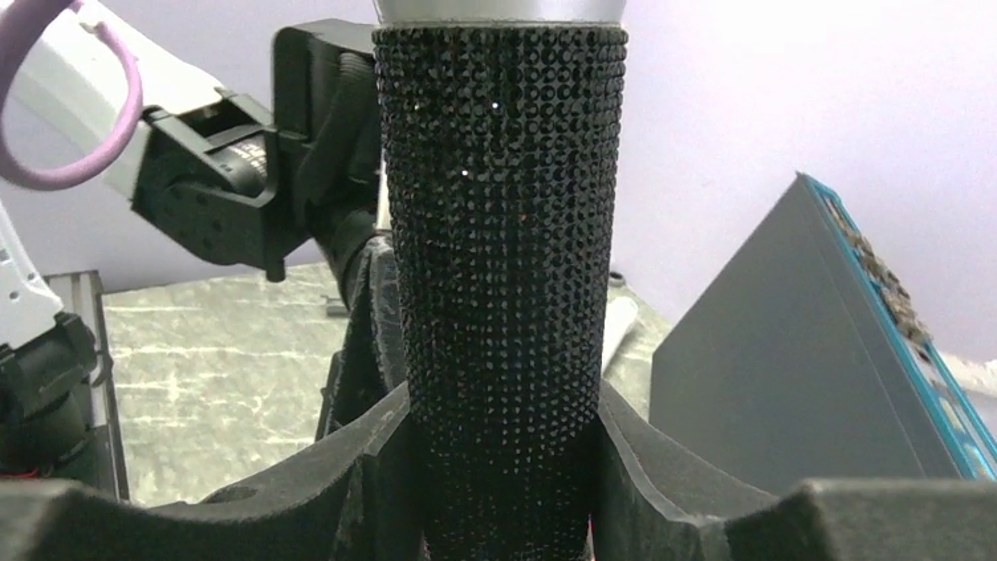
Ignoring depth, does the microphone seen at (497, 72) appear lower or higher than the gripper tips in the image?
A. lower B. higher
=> B
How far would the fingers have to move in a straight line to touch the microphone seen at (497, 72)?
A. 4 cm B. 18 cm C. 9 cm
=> C
